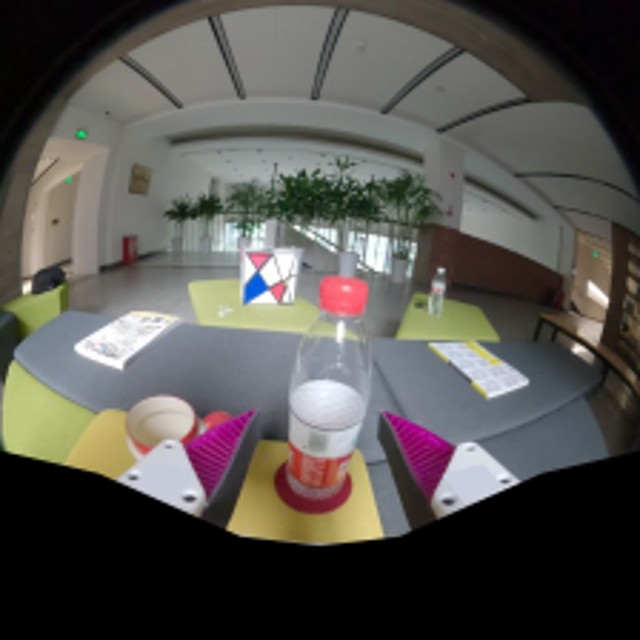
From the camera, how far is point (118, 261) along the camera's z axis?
367.2cm

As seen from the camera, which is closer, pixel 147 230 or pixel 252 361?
pixel 252 361

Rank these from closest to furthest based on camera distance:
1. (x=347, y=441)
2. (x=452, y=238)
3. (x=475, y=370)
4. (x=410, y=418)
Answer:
(x=347, y=441) → (x=410, y=418) → (x=475, y=370) → (x=452, y=238)

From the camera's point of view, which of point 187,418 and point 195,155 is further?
point 195,155

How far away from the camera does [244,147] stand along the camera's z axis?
5.18 m

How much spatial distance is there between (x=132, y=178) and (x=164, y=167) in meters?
1.43

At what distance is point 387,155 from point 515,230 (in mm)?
6428

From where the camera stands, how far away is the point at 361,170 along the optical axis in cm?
666.1

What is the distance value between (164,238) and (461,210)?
7.11 metres

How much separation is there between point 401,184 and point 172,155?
227.29 inches

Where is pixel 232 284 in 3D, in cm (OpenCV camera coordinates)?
(-46.6, -18.6, 126.9)

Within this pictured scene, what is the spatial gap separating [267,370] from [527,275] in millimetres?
7189

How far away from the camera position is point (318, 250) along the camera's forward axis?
5423 mm

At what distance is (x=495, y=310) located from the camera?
139.52 inches

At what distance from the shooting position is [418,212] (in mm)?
3725

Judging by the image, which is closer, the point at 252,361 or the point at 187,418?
the point at 187,418

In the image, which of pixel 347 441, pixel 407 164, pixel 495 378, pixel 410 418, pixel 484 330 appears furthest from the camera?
pixel 407 164

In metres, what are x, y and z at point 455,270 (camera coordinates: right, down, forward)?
(2.824, -1.028, 4.604)

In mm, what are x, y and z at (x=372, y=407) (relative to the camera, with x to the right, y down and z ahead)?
(104, 174, 468)

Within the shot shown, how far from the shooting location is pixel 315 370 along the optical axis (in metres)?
0.16

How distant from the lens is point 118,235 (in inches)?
137.04

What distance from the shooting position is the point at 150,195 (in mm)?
4262

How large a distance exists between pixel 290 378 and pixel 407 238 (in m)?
4.90
